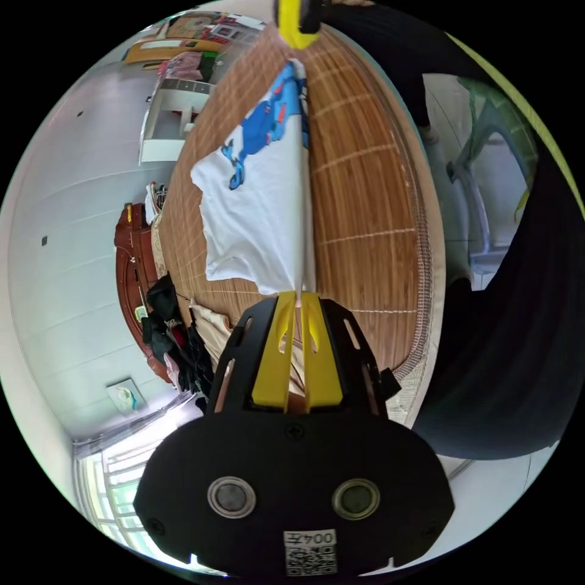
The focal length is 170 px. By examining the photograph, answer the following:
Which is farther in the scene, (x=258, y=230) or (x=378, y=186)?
(x=258, y=230)

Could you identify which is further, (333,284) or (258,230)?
(258,230)

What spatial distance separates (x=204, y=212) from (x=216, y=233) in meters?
0.151

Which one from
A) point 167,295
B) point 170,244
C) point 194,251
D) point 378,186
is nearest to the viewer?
point 378,186

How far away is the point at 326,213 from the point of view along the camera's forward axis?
227 mm

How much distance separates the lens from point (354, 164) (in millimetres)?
174

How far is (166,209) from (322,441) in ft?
7.015

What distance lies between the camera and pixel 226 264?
0.460 meters

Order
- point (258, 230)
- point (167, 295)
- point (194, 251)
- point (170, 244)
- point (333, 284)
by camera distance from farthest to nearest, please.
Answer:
point (167, 295) > point (170, 244) > point (194, 251) > point (258, 230) > point (333, 284)

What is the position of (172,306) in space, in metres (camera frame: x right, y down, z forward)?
(-1.638, 0.103, 1.922)

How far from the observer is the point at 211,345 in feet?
2.656

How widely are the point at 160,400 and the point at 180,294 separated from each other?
9.616ft

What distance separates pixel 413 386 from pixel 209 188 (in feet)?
2.604

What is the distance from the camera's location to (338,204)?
210 millimetres

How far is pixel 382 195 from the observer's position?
0.557 ft

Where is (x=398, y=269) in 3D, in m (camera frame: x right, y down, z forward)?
(0.125, -0.036, 0.186)

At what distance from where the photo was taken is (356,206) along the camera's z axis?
0.195 meters

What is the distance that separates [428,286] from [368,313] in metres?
0.089

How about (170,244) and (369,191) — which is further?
(170,244)

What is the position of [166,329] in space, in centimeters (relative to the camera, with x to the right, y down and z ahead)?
(-181.5, 43.1, 196.9)

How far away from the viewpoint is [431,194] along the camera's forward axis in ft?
0.468

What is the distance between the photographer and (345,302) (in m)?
0.249

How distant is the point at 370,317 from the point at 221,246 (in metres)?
0.498
